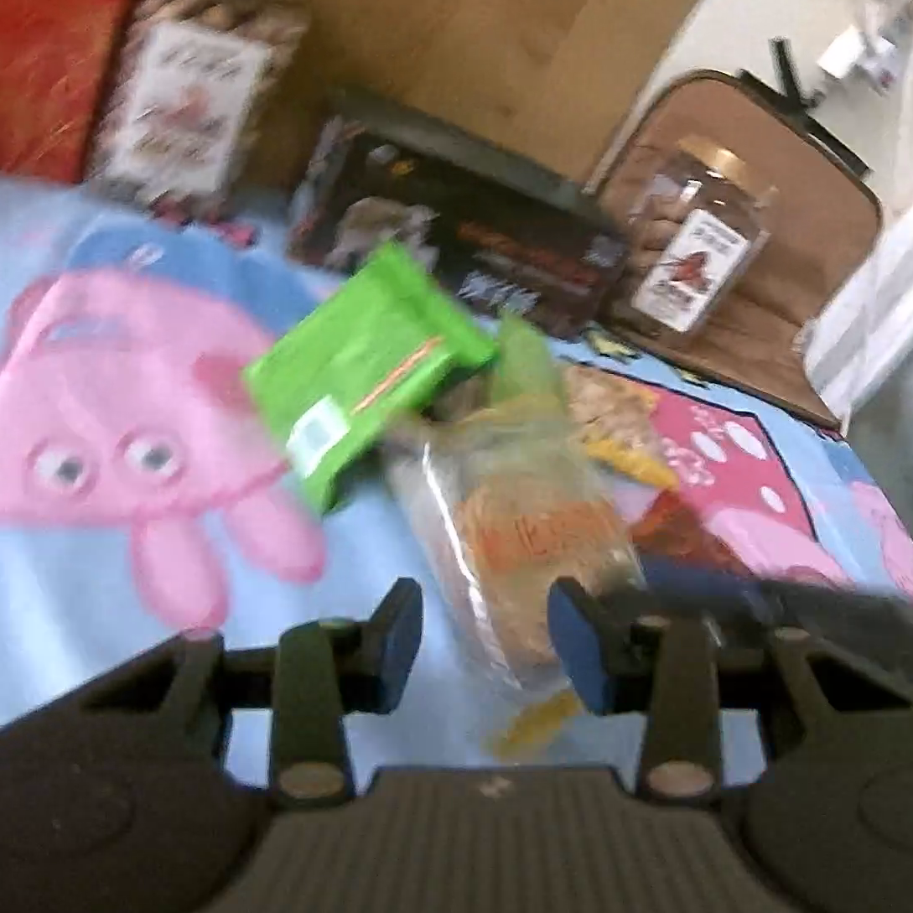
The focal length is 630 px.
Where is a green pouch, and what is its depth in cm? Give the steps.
Position in the image: (375, 353)
Edges: (281, 443), (444, 293)
Span in pixels = √((444 − 281)² + (443 − 293)²) = 222 px
Physical span ≈ 7.7 cm
Distance from the camera = focal length × physical span ÷ span in pixels = 630 × 7.7 ÷ 222 = 21.9 cm
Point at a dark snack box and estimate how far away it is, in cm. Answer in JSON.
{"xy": [505, 232], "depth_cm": 34.2}
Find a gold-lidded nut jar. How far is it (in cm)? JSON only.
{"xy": [216, 31], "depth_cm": 23.4}
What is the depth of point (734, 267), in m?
0.461
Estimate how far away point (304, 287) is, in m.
0.299
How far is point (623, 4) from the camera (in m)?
0.391
